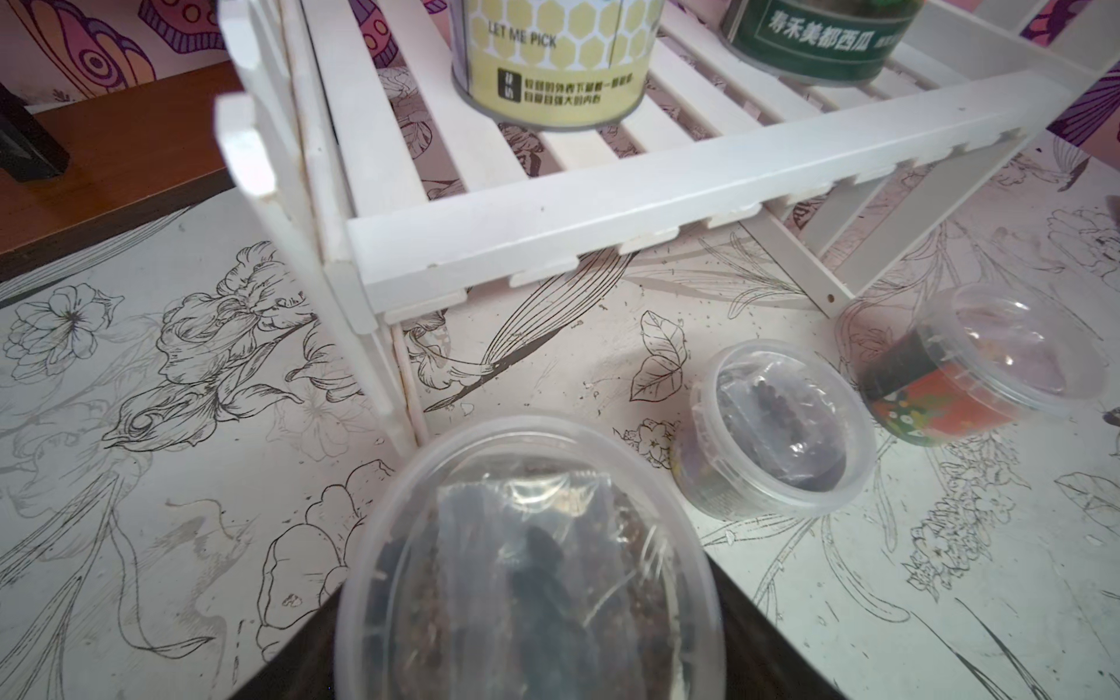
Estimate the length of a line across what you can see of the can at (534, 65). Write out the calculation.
Real size ≈ 6.6 cm
Opposite edges: (452, 65), (648, 65)
Size in the image = 648 − 452 = 196 px
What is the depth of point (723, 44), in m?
0.180
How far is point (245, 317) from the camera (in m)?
0.242
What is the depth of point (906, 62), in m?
0.183
